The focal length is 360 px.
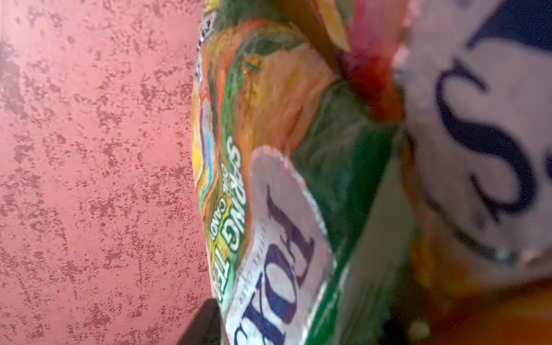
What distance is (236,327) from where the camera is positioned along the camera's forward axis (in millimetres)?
122

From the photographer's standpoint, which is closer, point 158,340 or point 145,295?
point 145,295

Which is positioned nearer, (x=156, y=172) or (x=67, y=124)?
(x=67, y=124)

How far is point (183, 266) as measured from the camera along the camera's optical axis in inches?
14.35

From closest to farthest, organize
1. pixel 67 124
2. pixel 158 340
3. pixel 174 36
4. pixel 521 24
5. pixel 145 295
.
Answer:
pixel 521 24
pixel 174 36
pixel 67 124
pixel 145 295
pixel 158 340

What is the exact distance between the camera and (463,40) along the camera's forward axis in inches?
1.67

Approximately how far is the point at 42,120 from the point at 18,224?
93 millimetres

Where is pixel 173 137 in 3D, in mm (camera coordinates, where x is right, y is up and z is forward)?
(-68, 23, 240)

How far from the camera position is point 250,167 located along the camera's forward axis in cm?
9.7

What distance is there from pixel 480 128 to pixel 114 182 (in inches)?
9.89

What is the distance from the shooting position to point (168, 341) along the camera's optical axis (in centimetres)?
48.6

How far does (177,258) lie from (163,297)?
0.07 metres

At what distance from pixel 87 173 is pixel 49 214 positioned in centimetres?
4.6

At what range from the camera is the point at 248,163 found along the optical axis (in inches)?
3.85

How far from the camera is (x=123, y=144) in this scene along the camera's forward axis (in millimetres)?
233

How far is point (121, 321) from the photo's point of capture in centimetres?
41.1

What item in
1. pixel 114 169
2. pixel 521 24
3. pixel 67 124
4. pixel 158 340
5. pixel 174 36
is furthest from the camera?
pixel 158 340

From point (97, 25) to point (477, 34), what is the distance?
0.18 m

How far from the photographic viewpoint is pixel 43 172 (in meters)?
0.23

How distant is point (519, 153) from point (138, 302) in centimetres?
40.5

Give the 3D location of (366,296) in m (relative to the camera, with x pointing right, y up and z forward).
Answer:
(0.018, -0.022, 0.075)

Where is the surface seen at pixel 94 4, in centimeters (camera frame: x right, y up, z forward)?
(-8.7, 7.6, 16.5)

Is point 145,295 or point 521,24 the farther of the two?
point 145,295
